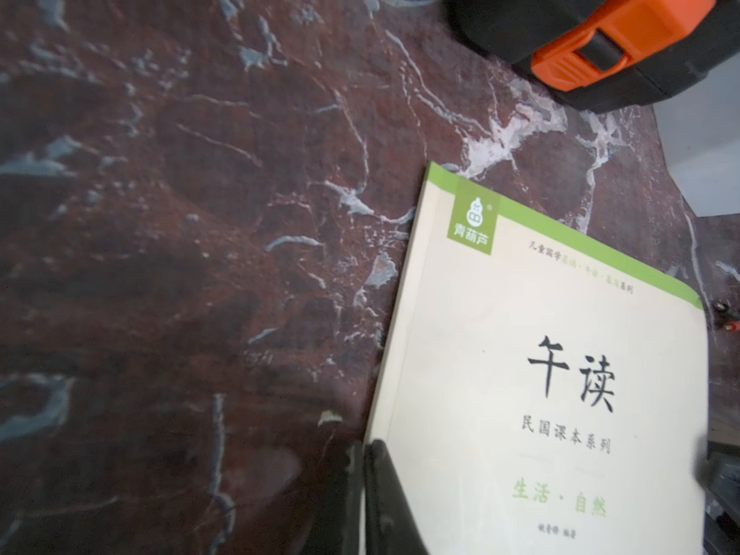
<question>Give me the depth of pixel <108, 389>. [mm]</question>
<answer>71 mm</answer>
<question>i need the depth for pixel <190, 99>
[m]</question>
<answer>0.086 m</answer>
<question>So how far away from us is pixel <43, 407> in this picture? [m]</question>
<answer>0.066 m</answer>
